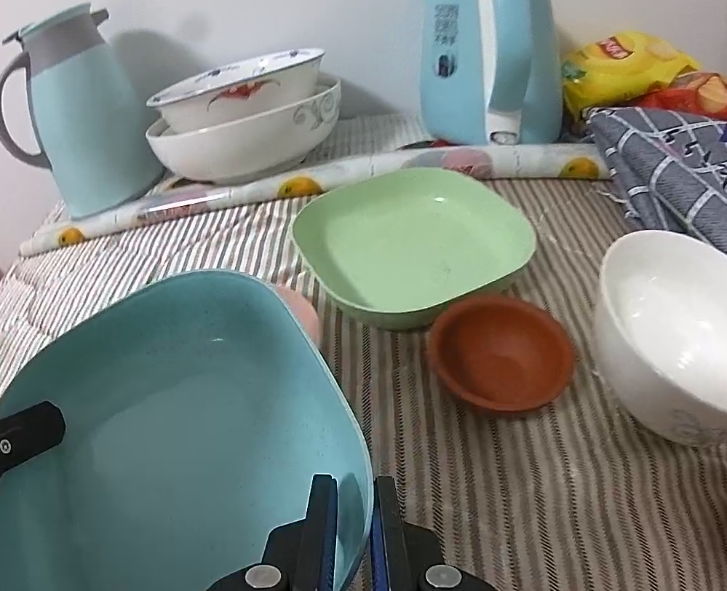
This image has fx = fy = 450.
Relative to the camera, is the white bowl at (701, 338) nearer than the green plate at (410, 240)?
A. No B. Yes
Answer: B
How far does the white bowl at (701, 338) sit from the green plate at (410, 240)?
A. 34.3in B. 21.1in C. 8.0in D. 13.0in
Answer: C
What's the camera's distance to the spot at pixel (77, 36)?
A. 7.4in B. 13.0in C. 22.9in
Answer: B
Give me the range from the camera to the spot at pixel (212, 219).
A. 24.2in B. 39.2in C. 15.0in
Answer: C
How far from the spot at pixel (188, 292) is the spot at pixel (4, 487)?
A. 2.3in B. 4.3in
Answer: B
Estimate how far the spot at pixel (566, 238) lies from the spot at pixel (624, 205) in the physical scene.
A. 3.0in B. 2.1in
Answer: A
Can you tell how far the spot at pixel (230, 278) is from the camera?
A. 13.7in B. 6.6in
Answer: B
Relative to the camera, is the spot at pixel (188, 292) nearer than the spot at pixel (566, 238)?
A. Yes B. No
Answer: A
